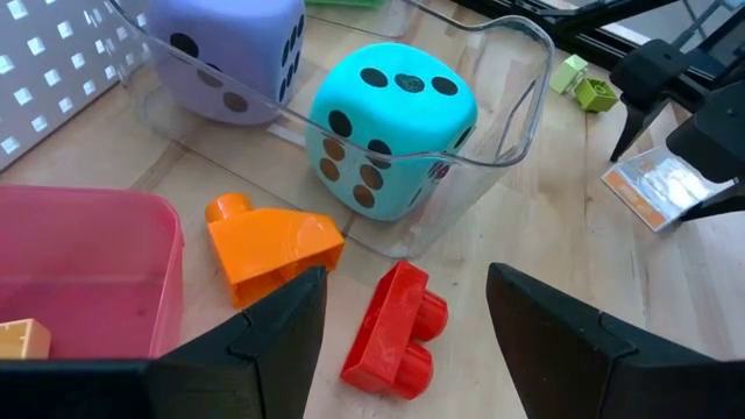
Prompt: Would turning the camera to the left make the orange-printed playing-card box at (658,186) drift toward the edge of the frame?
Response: yes

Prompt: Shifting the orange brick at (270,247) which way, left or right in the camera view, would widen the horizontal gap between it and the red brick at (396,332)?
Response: left

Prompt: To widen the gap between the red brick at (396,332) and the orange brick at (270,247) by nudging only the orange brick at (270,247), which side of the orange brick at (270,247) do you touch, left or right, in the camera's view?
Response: right

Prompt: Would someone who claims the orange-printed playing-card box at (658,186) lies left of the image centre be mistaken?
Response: yes

